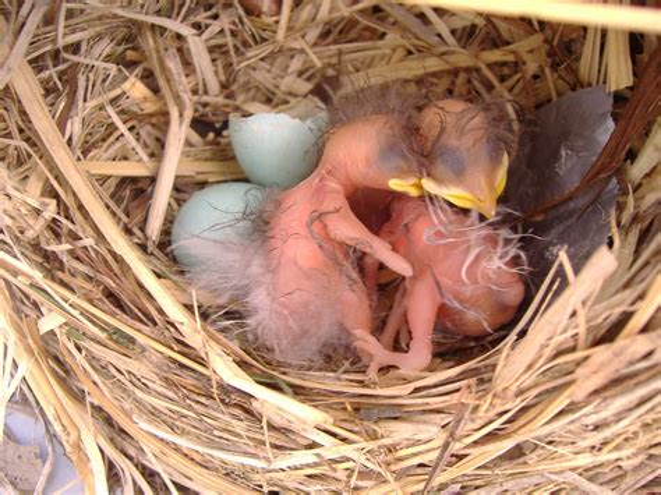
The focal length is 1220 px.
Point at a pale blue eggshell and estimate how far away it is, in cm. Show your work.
Location: (276, 147)
Edges: (232, 147), (317, 147)
Apparent size = 317 - 232 = 85 px
True size ~ 2.1 cm
Distance from the camera = focal length * true size / apparent size = 1220 * 2.1 / 85 = 30.1 cm
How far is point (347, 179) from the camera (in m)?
0.286
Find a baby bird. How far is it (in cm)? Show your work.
Location: (442, 282)
Edges: (373, 374), (479, 225)
Apparent size = sqrt((479 - 373)**2 + (374 - 225)**2) = 183 px
True size ~ 4.2 cm
Distance from the camera = focal length * true size / apparent size = 1220 * 4.2 / 183 = 28.0 cm
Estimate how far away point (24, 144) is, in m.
0.287
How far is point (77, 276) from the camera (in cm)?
28.4
